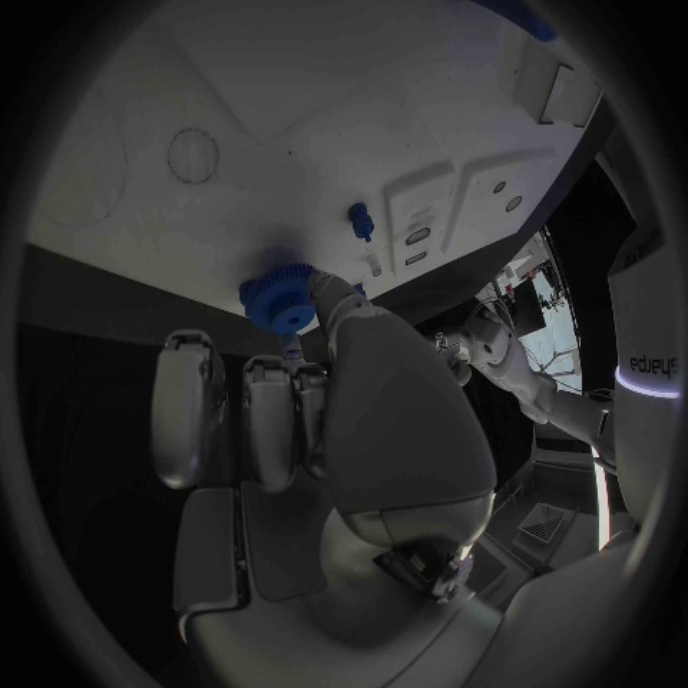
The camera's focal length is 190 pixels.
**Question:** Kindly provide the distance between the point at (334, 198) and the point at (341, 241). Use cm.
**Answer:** 4.1 cm

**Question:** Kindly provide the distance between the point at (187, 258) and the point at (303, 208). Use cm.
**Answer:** 8.1 cm

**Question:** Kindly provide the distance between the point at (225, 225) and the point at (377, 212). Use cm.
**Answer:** 10.5 cm

